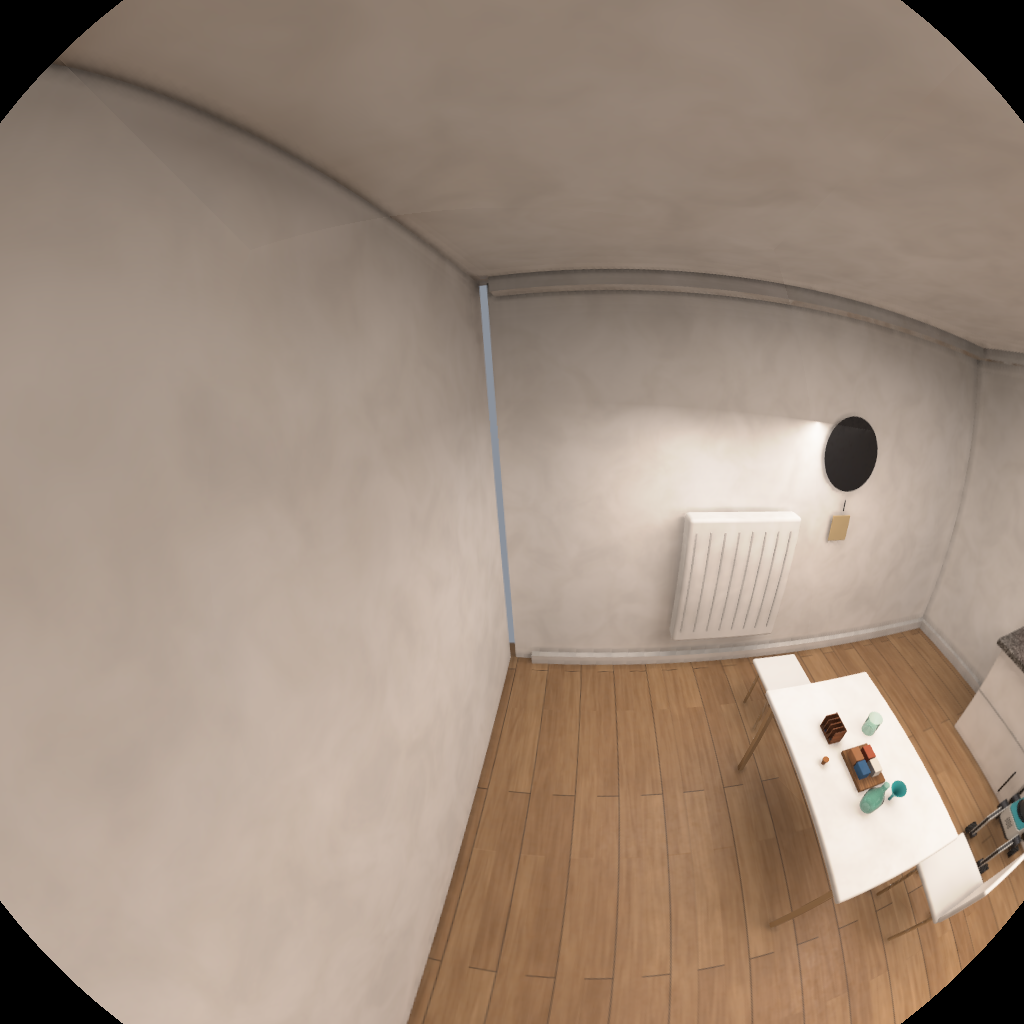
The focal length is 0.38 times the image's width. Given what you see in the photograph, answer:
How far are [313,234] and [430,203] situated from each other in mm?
502

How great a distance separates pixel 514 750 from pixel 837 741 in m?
2.040

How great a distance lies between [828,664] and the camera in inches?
98.54

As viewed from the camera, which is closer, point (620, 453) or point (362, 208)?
point (362, 208)

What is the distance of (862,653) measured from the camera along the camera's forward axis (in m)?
2.469

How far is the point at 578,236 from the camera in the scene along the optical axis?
1.403 meters

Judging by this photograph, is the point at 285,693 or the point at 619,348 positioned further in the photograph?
the point at 619,348

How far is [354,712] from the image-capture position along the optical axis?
91.4 cm

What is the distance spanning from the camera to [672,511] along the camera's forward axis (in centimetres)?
260.4

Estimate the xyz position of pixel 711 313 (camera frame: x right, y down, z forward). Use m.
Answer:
(1.305, -1.299, 2.074)

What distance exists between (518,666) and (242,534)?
2.946 meters

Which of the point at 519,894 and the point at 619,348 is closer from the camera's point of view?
the point at 519,894

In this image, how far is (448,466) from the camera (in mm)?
1765

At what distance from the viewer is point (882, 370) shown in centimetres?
188.0

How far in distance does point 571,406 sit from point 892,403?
271.1cm

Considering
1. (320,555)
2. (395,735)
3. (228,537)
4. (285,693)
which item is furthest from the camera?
(395,735)

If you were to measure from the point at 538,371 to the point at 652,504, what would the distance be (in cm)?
120.6

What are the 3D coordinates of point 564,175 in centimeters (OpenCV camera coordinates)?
(15.6, -100.2, 84.1)

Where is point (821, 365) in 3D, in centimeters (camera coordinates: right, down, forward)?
(221.7, -104.9, 201.4)

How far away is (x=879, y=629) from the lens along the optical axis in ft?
8.410

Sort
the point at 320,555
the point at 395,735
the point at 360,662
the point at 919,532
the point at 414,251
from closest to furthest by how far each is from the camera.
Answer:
1. the point at 320,555
2. the point at 360,662
3. the point at 395,735
4. the point at 414,251
5. the point at 919,532

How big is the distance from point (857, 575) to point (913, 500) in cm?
90.6

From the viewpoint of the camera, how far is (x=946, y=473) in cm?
195.9
